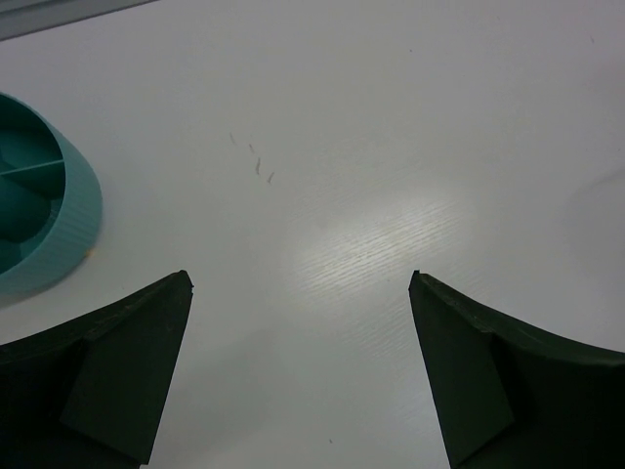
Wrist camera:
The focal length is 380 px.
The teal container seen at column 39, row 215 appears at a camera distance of 0.315 metres.
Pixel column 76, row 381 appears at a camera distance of 0.079 metres.
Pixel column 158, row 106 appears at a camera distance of 0.386 metres.
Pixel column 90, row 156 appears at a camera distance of 0.366 metres.
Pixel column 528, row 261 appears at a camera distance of 0.419 metres.
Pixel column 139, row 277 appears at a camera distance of 0.352 metres.
